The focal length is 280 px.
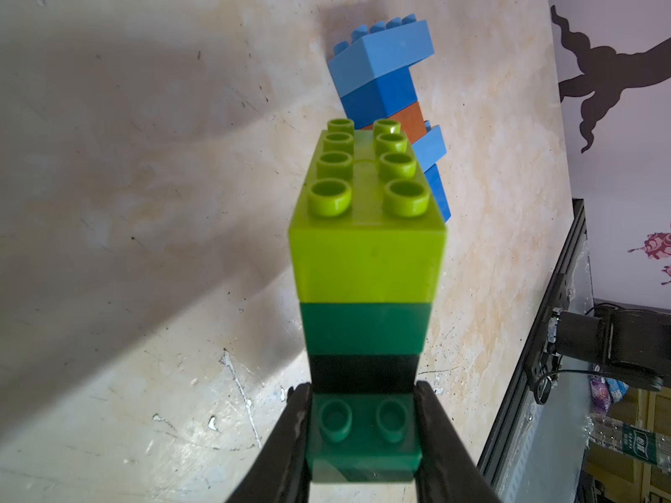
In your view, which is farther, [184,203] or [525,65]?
[525,65]

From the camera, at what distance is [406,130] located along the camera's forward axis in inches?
6.31

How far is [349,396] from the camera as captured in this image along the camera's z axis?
8.5cm

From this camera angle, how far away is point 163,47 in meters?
0.116

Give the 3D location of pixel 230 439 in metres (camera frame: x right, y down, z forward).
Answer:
(-0.049, 0.083, 0.140)

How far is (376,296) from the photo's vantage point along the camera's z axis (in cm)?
6.4

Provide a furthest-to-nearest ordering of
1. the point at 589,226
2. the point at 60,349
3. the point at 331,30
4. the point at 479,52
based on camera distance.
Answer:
the point at 589,226 → the point at 479,52 → the point at 331,30 → the point at 60,349

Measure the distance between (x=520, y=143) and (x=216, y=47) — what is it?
0.374 m

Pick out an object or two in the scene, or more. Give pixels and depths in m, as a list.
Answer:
- dark green oblong brick (362, 435): 0.078 m

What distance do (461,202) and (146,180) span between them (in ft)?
0.810

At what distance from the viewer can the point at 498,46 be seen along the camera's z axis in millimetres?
299

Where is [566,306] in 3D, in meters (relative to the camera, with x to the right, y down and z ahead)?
(0.418, 0.093, 0.477)

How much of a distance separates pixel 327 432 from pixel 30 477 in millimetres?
102

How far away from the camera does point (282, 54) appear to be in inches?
5.74

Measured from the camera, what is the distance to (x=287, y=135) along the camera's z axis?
0.150 metres

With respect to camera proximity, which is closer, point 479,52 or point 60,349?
point 60,349

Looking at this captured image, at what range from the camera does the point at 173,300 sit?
0.404ft

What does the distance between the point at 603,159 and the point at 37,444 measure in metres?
0.785
